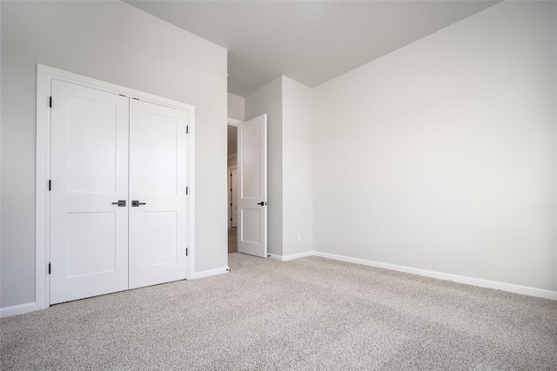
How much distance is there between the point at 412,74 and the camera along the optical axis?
3.37 meters

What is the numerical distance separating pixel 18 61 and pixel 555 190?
484cm

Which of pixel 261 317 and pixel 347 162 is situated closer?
pixel 261 317

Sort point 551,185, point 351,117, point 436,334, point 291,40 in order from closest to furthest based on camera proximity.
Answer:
1. point 436,334
2. point 551,185
3. point 291,40
4. point 351,117

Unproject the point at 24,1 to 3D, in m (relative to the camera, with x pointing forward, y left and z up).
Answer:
(2.13, 2.11, 1.53)

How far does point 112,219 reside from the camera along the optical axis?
2559mm

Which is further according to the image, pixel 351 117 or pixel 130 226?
pixel 351 117

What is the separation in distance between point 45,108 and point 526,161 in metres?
4.49

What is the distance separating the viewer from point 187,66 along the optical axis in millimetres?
3133

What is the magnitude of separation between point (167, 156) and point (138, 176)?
38 centimetres

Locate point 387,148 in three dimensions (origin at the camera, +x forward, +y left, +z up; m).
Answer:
(3.61, -1.54, 0.53)

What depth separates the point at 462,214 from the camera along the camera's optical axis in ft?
9.53

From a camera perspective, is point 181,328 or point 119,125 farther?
point 119,125

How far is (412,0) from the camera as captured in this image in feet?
8.61

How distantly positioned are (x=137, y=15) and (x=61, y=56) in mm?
904

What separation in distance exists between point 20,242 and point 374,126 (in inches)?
162

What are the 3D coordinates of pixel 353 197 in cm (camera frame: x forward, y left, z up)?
(399, -117, -19)

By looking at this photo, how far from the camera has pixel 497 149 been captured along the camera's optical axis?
2.69 meters

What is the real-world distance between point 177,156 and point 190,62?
47.0 inches

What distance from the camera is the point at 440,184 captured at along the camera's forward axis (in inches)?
121

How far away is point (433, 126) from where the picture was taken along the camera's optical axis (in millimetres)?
3156

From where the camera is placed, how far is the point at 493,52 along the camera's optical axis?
2738 millimetres

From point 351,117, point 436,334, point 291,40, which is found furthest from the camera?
point 351,117
